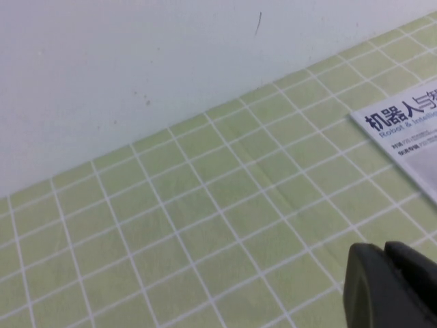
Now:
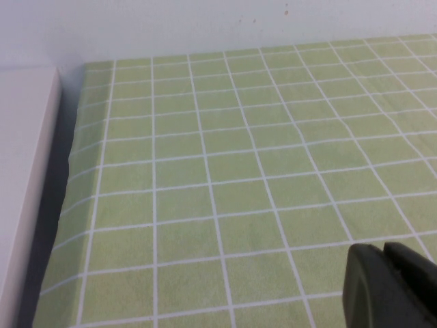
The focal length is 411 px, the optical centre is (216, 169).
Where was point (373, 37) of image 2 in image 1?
[247, 90]
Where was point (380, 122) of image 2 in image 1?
[280, 233]
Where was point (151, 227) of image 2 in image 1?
out of view
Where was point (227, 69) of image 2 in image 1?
[102, 190]
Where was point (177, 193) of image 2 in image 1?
out of view
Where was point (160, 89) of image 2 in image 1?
[29, 252]
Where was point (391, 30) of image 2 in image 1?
[264, 77]
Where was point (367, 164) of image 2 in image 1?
[280, 311]
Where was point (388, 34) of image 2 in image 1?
[262, 82]
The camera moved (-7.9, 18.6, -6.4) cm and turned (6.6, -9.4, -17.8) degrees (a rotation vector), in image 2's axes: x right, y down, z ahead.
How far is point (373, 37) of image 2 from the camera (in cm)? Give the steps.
In image 1: (247, 90)
Lens distortion: small
Corrected for the turn = (247, 90) rotated by (-6.6, 9.4, 17.8) degrees = (330, 160)
Disparity in y = 160 - 37 = 123 px
Pixels from centre = 160 - 169 = -9 px
Depth = (focal length * move down - pixels from centre * move ahead) / disparity = (411 * 18.6 - (-9) * (-6.4)) / 123 = (7644.6 - 57.6) / 123 = 7587 / 123 = 61.7 cm
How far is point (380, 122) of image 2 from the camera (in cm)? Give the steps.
In image 1: (280, 233)
Lens distortion: small
Corrected for the turn = (280, 233) rotated by (-6.6, 9.4, 17.8) degrees = (321, 314)
Disparity in y = 314 - 122 = 192 px
Pixels from centre = 314 - 169 = 145 px
Depth = (focal length * move down - pixels from centre * move ahead) / disparity = (411 * 18.6 - 145 * (-6.4)) / 192 = (7644.6 - (-928)) / 192 = 8572.6 / 192 = 44.6 cm
